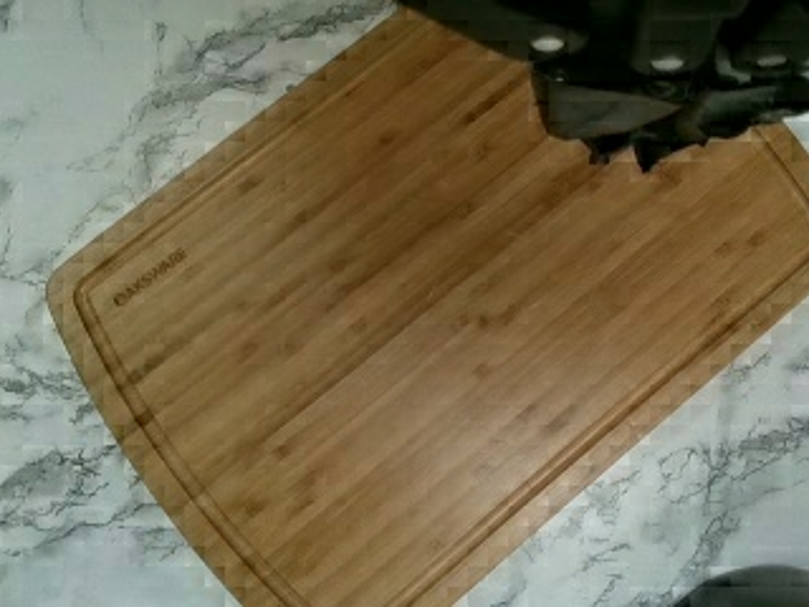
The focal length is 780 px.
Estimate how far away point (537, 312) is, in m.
0.456
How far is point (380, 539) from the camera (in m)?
0.437
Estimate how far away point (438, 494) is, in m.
0.440
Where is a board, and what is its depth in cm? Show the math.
Position in the image: (448, 342)
Endpoints: (289, 92), (601, 474)
Apparent span = sqrt((601 - 289)^2 + (474 - 92)^2) = 493 px
True span ≈ 29.6 cm
Distance = focal length * true span / apparent span = 780 * 29.6 / 493 = 46.8 cm
